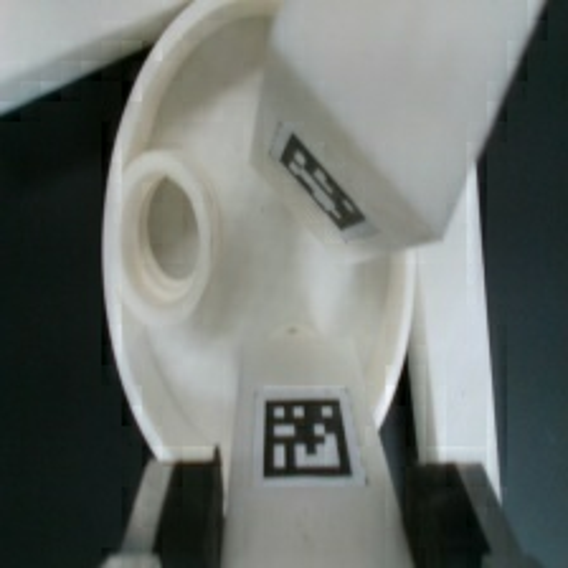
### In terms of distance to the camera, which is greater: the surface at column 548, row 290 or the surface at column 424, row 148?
The surface at column 548, row 290, by depth.

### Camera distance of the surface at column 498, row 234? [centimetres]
Approximately 15.9 cm.

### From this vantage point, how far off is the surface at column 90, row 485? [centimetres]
It's about 17.0 cm away.

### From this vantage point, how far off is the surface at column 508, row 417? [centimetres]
Maybe 17.0 cm.

